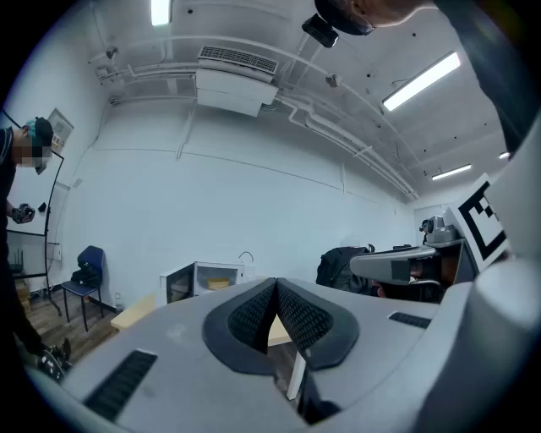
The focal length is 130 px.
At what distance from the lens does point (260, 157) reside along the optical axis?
1616 millimetres

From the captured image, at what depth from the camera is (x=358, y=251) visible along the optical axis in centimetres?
93.5

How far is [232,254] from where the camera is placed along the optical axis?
1.327 meters

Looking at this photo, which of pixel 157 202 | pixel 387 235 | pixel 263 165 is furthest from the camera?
pixel 387 235

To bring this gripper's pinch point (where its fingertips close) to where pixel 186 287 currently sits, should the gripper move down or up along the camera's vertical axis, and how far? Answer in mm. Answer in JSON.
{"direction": "down", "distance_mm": 357}

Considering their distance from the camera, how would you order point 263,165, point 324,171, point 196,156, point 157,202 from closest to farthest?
point 157,202 < point 196,156 < point 263,165 < point 324,171

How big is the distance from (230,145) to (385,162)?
286.1 centimetres

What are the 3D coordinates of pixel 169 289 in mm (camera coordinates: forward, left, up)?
(403, 428, -306)

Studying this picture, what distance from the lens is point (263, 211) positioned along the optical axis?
1528mm

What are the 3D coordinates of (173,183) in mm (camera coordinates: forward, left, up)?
(1177, 1080, 355)

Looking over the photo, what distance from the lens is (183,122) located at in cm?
124.7

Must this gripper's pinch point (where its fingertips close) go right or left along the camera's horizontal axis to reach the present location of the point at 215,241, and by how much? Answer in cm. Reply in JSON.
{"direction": "left", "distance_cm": 61.5}

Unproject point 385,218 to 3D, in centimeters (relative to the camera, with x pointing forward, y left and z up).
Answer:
(274.1, -299.0, -6.3)

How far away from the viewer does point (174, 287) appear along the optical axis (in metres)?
0.451

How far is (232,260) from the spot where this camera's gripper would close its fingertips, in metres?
1.354

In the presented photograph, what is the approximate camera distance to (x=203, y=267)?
0.786m

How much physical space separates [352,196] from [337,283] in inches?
78.48

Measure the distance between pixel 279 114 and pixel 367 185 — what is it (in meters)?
2.446

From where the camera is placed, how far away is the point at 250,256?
1.395 metres

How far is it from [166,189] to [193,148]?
587 millimetres

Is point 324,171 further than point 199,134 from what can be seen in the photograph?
Yes

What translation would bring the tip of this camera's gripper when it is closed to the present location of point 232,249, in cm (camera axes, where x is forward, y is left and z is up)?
(122.7, 43.7, -31.5)

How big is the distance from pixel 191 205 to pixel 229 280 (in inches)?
34.79

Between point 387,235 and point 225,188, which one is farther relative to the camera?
point 387,235

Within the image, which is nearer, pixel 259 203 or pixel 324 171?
pixel 259 203

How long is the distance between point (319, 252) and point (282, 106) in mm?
2398

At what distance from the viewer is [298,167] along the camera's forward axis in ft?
6.002
